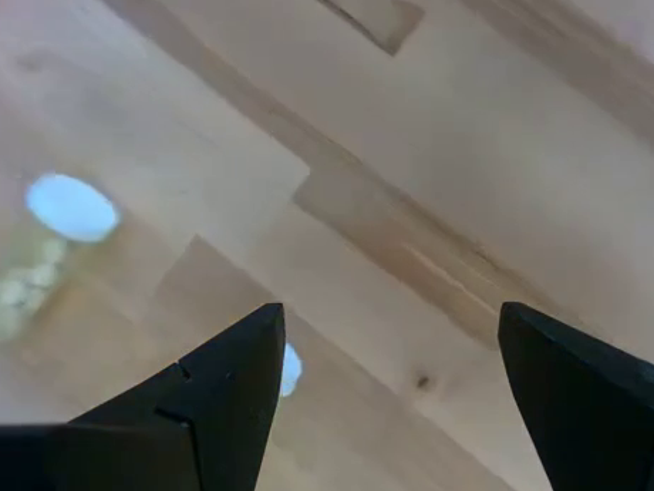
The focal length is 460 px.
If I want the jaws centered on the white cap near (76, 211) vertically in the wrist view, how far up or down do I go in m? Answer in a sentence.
According to the wrist camera, the white cap near (76, 211) sits relative to the claw's center line at 0.012 m up.
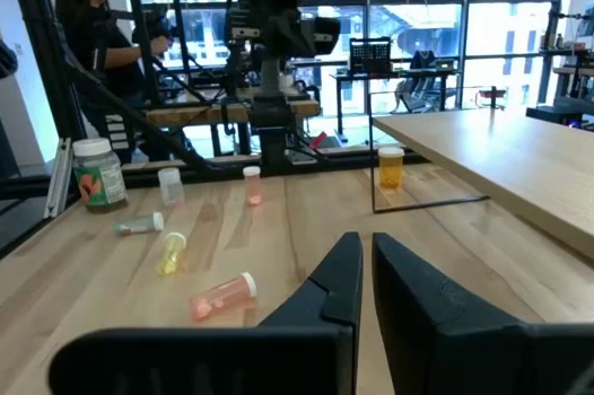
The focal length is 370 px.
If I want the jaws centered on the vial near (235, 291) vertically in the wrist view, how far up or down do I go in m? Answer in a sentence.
According to the wrist camera, the vial near (235, 291) sits relative to the claw's center line at 0.171 m down.
